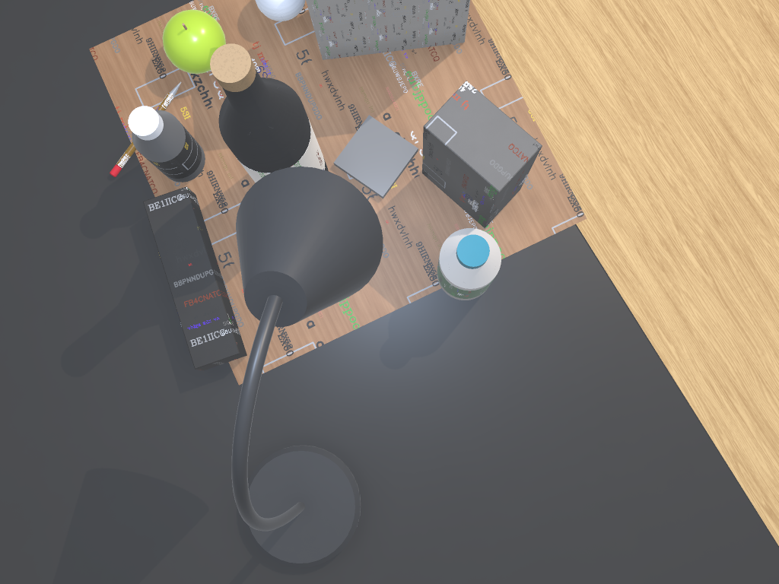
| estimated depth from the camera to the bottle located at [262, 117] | 62.9 centimetres |
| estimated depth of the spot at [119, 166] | 86.3 centimetres |
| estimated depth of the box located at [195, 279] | 81.3 centimetres |
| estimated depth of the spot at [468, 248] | 71.1 centimetres |
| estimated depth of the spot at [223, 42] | 84.8 centimetres |
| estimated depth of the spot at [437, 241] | 84.6 centimetres |
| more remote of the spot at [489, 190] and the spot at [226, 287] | The spot at [226, 287] |
